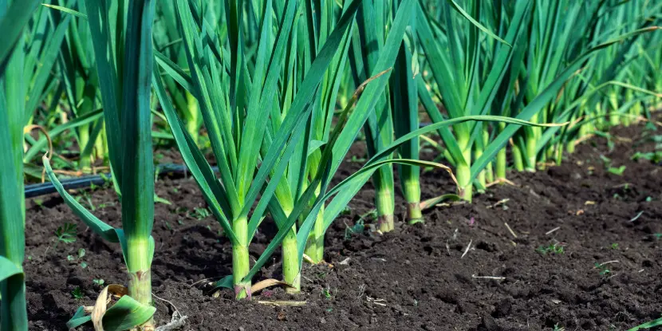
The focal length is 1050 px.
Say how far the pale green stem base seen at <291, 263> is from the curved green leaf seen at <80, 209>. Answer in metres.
0.34
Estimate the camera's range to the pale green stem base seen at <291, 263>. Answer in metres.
1.52
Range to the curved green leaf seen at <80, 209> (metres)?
1.31
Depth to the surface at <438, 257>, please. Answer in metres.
1.75
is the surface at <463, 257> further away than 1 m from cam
yes
